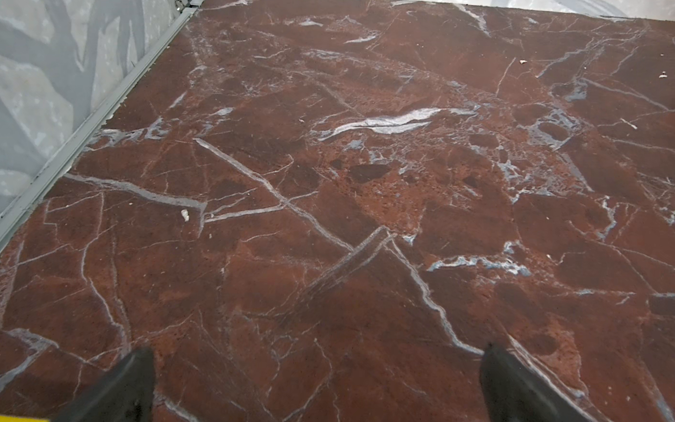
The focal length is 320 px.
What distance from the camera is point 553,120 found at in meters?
0.250

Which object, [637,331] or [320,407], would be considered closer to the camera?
[320,407]

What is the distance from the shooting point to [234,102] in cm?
25.3

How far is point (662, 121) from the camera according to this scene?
0.252 metres

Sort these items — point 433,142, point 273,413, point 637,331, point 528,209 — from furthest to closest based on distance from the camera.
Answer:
point 433,142
point 528,209
point 637,331
point 273,413

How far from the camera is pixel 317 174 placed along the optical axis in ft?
0.717

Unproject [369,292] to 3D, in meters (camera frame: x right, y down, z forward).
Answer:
(0.016, 0.040, 0.180)

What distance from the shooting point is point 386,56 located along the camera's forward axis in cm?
29.0

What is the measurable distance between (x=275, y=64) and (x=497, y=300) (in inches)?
9.45

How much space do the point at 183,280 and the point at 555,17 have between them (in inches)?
16.11

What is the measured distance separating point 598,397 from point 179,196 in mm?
240

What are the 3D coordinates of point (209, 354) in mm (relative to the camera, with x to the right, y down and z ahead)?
(-63, 64, 161)

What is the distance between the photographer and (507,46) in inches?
11.85

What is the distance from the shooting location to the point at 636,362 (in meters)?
0.167

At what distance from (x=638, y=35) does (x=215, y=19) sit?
1.369ft

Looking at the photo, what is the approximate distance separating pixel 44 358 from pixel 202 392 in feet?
0.269

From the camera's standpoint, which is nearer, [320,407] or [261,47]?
[320,407]

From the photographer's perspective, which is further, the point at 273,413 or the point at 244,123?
the point at 244,123

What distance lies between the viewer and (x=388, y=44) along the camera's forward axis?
0.299m

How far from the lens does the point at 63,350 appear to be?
0.159 meters

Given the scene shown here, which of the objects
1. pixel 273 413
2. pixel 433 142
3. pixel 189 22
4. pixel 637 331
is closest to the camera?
pixel 273 413

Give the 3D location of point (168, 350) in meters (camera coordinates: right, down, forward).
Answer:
(-0.083, 0.063, 0.161)

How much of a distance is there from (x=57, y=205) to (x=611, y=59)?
453mm
